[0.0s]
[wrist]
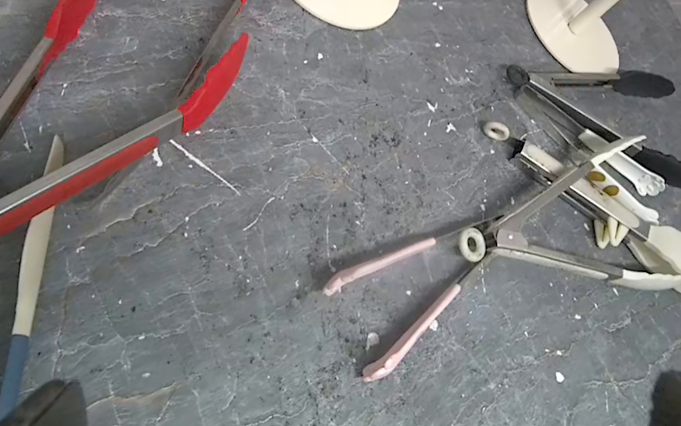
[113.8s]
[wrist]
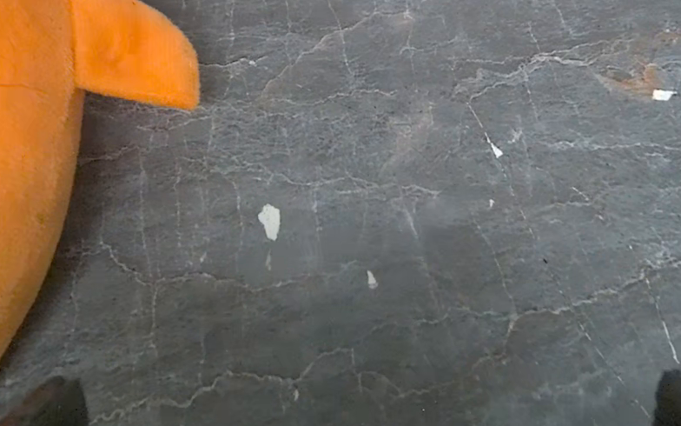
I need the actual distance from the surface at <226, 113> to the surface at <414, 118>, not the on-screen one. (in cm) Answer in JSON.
{"estimate_cm": 6.2}
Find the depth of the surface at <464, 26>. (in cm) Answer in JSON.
{"estimate_cm": 19.8}
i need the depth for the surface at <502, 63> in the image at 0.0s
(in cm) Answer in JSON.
{"estimate_cm": 58.6}
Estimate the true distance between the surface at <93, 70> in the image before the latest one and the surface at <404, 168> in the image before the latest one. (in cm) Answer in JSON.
{"estimate_cm": 24.4}
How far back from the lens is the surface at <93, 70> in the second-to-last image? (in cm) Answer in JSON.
{"estimate_cm": 39.5}
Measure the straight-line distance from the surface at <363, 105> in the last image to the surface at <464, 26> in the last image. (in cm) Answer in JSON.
{"estimate_cm": 4.7}
